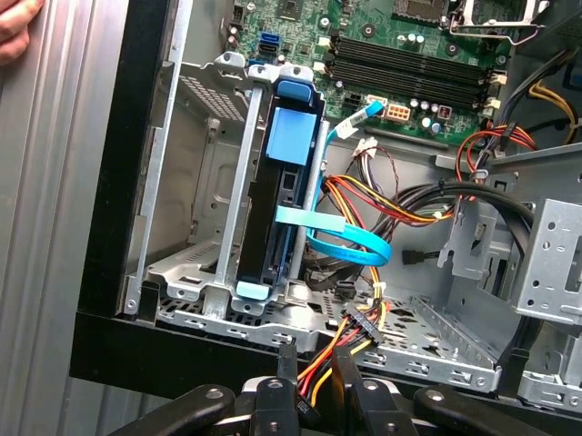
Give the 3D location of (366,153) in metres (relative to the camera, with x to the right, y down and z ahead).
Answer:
(0.065, -0.060, 0.313)

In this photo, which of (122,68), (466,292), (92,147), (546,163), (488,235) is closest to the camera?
(122,68)

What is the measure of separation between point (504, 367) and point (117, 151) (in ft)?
0.72

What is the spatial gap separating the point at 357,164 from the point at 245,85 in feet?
0.46

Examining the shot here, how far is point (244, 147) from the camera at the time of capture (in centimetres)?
18.7

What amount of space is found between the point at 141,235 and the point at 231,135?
18.0 cm

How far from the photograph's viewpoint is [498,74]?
0.30 meters

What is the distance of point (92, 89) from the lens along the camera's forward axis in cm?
34.1

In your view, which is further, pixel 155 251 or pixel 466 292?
pixel 466 292

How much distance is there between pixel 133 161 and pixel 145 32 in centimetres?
6.0

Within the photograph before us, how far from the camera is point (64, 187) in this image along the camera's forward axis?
0.35 meters

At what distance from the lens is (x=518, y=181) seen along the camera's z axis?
0.861 ft

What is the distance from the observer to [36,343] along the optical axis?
1.189 ft

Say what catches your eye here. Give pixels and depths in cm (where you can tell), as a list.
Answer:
- disk (288, 191): 18.9 cm
- flat blue cable (366, 257)

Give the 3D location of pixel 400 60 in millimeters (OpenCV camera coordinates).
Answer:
(94, -140, 307)

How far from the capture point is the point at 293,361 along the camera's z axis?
0.14 m

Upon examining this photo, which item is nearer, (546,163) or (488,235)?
(546,163)

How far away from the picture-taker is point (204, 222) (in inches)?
13.42
